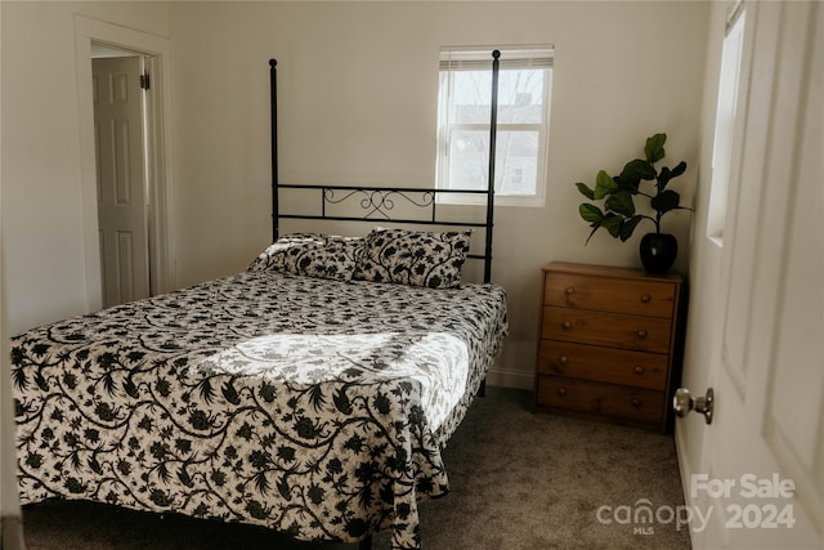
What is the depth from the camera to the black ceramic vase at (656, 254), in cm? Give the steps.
Opposite edges: (659, 232), (659, 275)
Physical size across the line of sight ≈ 21.4 cm
Size in pixels = 275 − 232 = 43 px
Focal length ≈ 650 px
Depth = focal length × physical size ÷ size in pixels = 650 × 21.4 ÷ 43 = 323.5 cm
